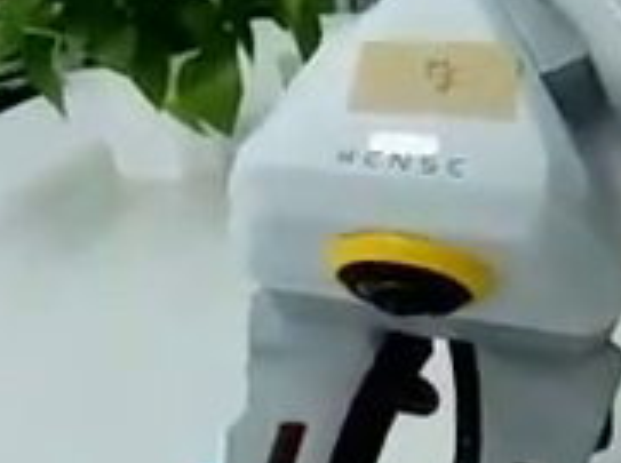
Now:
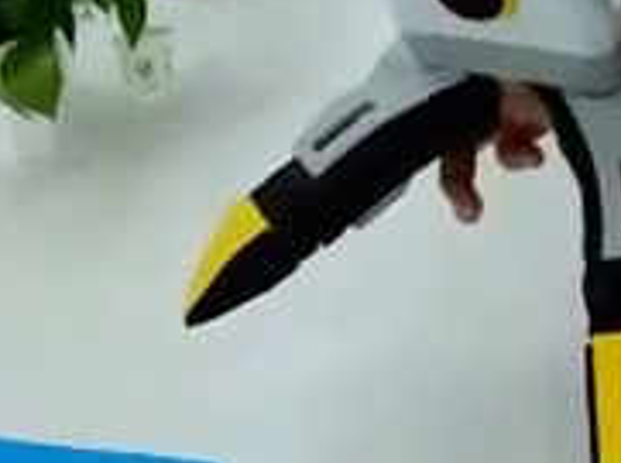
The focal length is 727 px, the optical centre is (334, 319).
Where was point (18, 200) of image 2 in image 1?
[186, 215]
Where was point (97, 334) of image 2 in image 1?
hidden
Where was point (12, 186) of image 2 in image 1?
[177, 200]
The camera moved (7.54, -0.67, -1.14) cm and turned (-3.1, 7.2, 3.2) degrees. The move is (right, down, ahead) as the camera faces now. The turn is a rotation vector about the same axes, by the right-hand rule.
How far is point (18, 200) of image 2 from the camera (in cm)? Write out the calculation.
Match in image 1: (186, 215)
Lens distortion: too large to triangulate
Depth: about 59.5 cm
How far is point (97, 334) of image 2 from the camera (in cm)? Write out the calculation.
Match in image 1: hidden, so can't triangulate
Depth: about 41.4 cm
